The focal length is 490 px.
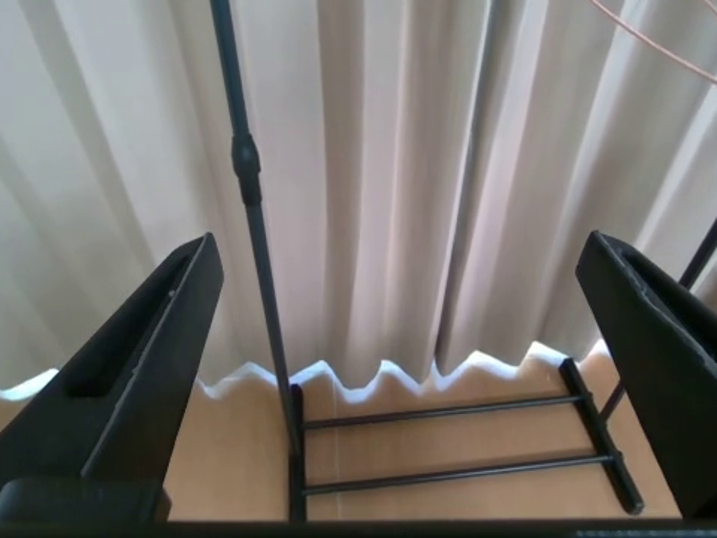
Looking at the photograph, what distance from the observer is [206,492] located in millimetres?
1167

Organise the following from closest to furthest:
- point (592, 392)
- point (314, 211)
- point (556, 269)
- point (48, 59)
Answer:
point (48, 59) < point (314, 211) < point (556, 269) < point (592, 392)

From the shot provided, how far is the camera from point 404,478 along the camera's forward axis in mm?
1171

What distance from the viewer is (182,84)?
82.7cm

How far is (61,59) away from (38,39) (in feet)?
0.13

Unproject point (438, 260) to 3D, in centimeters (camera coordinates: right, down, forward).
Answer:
(16.6, -1.8, 103.5)

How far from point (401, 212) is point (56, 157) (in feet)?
2.13

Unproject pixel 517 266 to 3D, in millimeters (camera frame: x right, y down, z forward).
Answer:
(366, -6, 1134)

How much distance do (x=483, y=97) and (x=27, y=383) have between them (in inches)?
54.60

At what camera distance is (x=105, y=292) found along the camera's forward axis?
1.13m

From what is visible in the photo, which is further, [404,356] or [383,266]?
[404,356]

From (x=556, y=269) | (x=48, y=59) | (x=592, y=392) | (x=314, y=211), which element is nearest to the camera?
(x=48, y=59)

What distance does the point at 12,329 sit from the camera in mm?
1200

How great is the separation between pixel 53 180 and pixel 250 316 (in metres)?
0.52

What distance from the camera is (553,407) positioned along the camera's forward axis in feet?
4.31

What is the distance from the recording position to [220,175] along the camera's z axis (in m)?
0.95

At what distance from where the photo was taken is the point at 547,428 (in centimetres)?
126.9

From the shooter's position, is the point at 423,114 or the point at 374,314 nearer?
the point at 423,114

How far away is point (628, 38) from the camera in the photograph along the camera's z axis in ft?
2.52

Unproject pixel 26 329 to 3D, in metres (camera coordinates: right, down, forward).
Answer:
(-0.813, 0.148, 1.206)

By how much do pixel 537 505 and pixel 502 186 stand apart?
2.431 ft

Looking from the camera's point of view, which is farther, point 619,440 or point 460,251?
point 619,440

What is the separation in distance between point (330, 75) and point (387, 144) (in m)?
0.17
